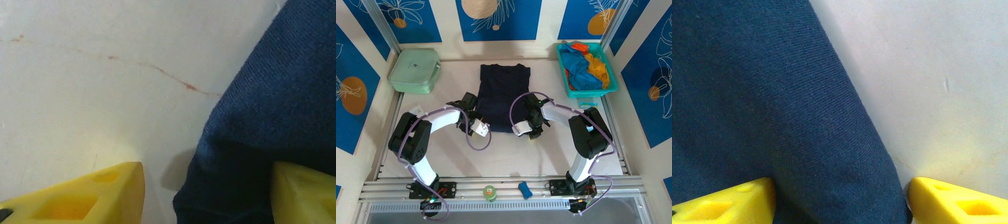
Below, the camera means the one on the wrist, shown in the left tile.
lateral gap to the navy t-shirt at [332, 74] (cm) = right: 3.1
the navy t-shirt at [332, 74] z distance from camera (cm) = 7.9
